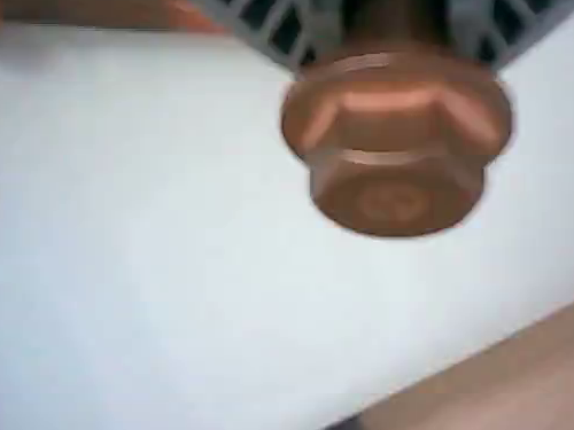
Less than 58 cm between the lens and the surface at <121, 117>?
[a] No [b] Yes
b

Less than 40 cm between the lens and the surface at <110, 44>?
[a] No [b] Yes
b

Less than 40 cm between the lens and the surface at <200, 306>?
[a] No [b] Yes
b

Less than 64 cm between the lens and the surface at <160, 373>?
[a] No [b] Yes
b

Less than 10 cm between the lens and the surface at <180, 309>?
[a] Yes [b] No
b

